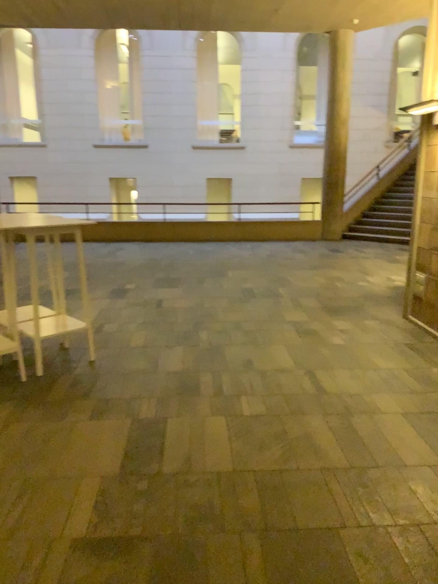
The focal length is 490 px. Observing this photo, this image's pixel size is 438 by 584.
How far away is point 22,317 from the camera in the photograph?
4.09 metres

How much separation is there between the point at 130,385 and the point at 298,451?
142 cm

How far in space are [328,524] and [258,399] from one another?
1.30m

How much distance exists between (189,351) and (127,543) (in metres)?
2.30

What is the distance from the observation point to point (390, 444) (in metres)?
2.86

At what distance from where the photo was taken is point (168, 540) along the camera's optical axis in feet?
6.91

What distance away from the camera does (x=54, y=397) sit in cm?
346

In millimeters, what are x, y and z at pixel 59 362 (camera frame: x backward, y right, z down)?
(-4070, -1324, 643)

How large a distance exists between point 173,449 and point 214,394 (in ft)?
2.47

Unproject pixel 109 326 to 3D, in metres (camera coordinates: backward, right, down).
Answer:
(-4.98, -1.11, 0.41)

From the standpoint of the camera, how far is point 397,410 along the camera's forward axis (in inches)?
129

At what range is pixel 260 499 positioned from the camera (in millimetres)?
2375

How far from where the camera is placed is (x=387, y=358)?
4.21 metres

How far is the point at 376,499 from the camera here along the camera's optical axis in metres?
2.38

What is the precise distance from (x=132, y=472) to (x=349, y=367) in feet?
6.92

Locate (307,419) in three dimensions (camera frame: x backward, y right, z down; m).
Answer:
(-3.15, 0.58, 0.87)

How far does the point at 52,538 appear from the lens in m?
2.11

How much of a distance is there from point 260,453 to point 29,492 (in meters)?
1.23
